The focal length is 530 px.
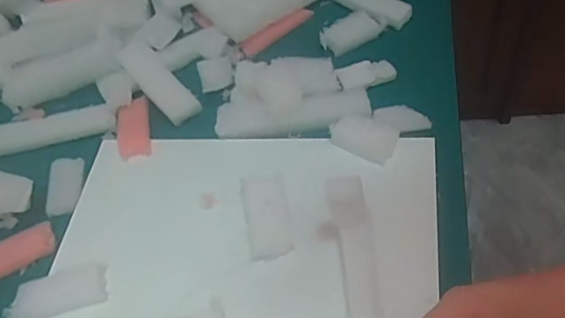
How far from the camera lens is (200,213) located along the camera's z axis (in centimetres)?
44.6

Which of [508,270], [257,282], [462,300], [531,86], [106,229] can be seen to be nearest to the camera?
[462,300]

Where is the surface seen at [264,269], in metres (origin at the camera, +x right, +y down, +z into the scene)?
(-0.012, 0.082, 0.401)

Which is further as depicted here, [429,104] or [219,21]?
[219,21]

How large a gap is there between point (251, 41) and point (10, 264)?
0.942 feet

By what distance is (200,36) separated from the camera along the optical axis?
548 millimetres

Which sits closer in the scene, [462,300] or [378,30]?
[462,300]

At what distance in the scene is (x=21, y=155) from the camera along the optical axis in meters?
0.525

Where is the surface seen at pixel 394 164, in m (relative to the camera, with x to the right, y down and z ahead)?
(0.094, 0.005, 0.431)

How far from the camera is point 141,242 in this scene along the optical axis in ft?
1.445

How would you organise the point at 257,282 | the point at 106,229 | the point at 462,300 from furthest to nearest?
the point at 106,229
the point at 257,282
the point at 462,300

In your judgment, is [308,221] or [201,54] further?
[201,54]

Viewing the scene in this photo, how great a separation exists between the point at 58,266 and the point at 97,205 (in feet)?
0.188

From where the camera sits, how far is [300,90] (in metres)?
0.476

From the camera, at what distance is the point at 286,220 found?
407mm

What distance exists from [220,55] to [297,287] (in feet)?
0.814

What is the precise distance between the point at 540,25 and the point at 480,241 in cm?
51.0

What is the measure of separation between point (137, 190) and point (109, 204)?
0.079 ft

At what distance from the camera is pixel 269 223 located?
0.407 m

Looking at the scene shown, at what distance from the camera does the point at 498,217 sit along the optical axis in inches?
46.41

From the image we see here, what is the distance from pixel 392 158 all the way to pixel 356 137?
36mm

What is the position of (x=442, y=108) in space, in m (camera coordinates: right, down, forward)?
(0.145, -0.046, 0.462)

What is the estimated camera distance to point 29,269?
45.8 centimetres
